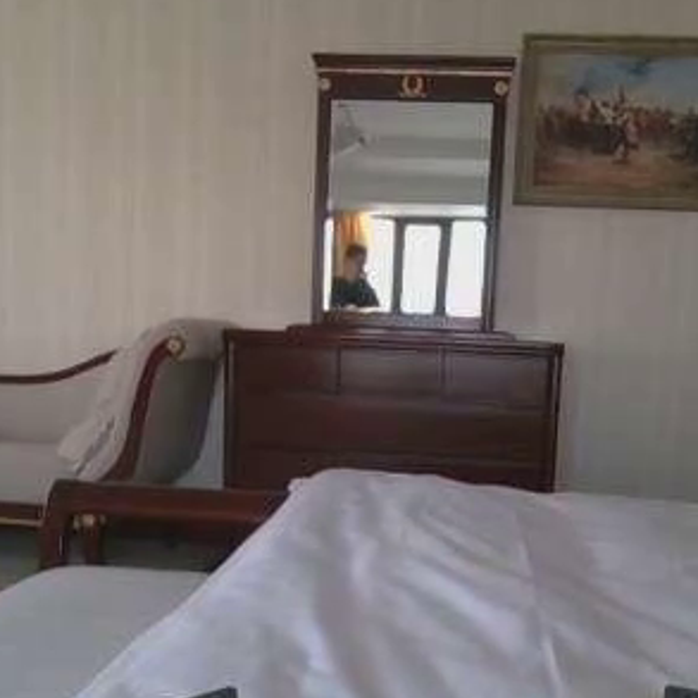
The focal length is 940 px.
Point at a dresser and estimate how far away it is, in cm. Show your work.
Pixel: (458, 406)
Opposite edges: (227, 407), (558, 407)
Apparent size = 558 - 227 = 331 px
Real size ≈ 114.6 cm
Depth = focal length * real size / apparent size = 940 * 114.6 / 331 = 325.5 cm
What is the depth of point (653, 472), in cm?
368.0
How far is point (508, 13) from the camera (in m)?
3.46
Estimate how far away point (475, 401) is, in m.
3.21
